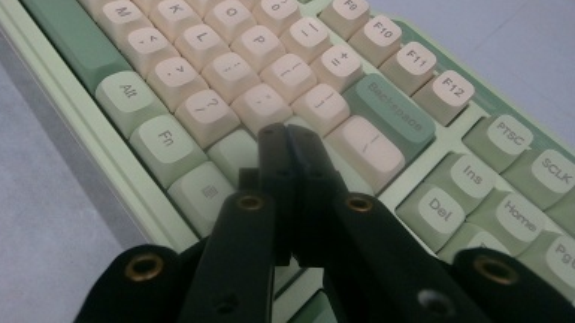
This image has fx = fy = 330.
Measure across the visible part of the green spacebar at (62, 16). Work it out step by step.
Actual span ≈ 1.8 cm
Endpoints: (43, 32), (78, 4)
Span in pixels = √((78 - 43)² + (32 - 4)²) = 45 px
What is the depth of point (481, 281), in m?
0.06
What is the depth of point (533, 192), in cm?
11.9
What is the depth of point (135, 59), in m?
0.12
